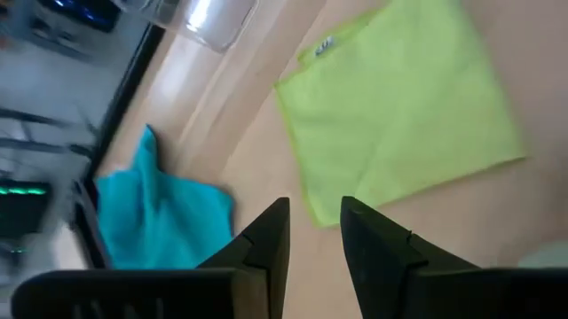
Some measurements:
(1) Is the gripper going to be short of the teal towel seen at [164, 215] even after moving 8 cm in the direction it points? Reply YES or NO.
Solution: YES
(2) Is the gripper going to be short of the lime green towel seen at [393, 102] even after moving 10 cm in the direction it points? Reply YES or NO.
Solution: YES
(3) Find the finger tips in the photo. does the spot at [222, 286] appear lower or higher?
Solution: Lower
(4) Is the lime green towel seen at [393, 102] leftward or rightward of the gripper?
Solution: Right
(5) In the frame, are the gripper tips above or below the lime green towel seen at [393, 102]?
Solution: Below
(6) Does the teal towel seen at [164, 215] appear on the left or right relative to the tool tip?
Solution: Left
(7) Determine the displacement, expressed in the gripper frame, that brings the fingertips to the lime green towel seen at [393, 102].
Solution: 7.5 cm right, 2.2 cm up, 13.7 cm forward
